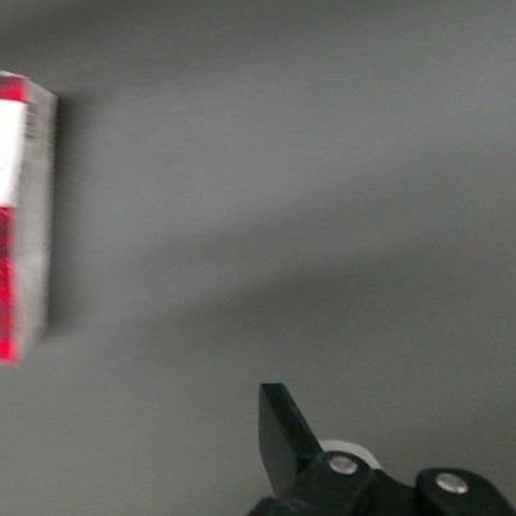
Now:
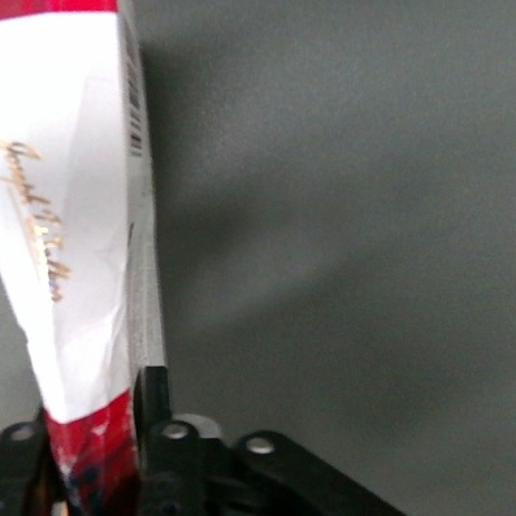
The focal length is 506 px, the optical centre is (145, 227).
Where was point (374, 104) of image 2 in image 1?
[137, 132]
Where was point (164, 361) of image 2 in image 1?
[38, 227]
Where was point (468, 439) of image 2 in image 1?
[157, 275]
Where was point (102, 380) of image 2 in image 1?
[1, 198]
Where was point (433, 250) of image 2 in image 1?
[152, 195]
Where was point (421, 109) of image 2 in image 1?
[154, 137]
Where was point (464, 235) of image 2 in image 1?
[165, 191]
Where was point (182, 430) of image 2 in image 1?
on the gripper
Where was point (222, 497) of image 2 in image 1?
on the gripper
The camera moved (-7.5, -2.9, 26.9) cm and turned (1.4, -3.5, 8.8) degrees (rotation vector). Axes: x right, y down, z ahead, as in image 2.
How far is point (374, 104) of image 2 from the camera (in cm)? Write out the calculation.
In image 1: (137, 132)
Lens distortion: small
Without the rotation = (137, 132) rotated by (-1.4, 3.5, -8.8) degrees = (154, 145)
Parallax in x = 154 - 374 = -220 px
Pixels from centre = 154 - 145 = 9 px
Depth = (focal length · move right - pixels from centre · move ahead) / parallax = (506 · (-7.5) - 9 · 26.9) / (-220) = (-3795 - 242.1) / (-220) = -4037.1 / (-220) = 18.4 cm
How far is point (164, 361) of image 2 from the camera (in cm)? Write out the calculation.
In image 1: (38, 227)
Lens distortion: small
Without the rotation = (38, 227) rotated by (-1.4, 3.5, -8.8) degrees = (72, 253)
Parallax in y = 253 - 361 = -108 px
Pixels from centre = 253 - 227 = 26 px
Depth = (focal length · move down - pixels from centre · move ahead) / parallax = (506 · (-2.9) - 26 · 26.9) / (-108) = (-1467.4 - 699.4) / (-108) = -2166.8 / (-108) = 20.1 cm
